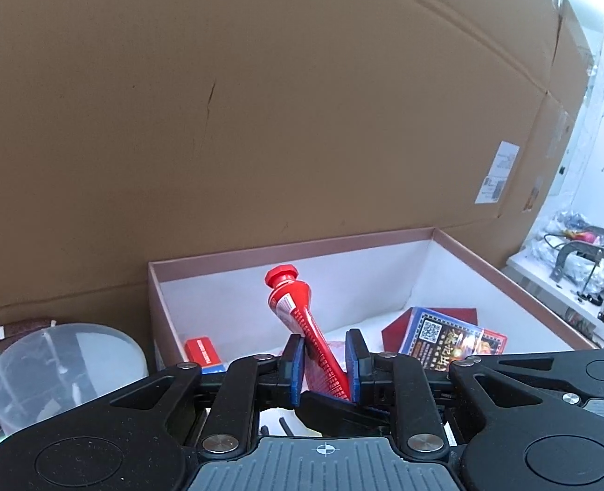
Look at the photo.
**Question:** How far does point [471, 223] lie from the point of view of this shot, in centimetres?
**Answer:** 44.1

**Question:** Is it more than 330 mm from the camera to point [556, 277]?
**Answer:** Yep

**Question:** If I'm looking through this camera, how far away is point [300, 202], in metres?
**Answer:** 0.255

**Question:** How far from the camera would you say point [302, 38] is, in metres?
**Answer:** 0.184

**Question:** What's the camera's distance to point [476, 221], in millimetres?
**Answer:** 452

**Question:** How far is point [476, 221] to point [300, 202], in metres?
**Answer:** 0.318

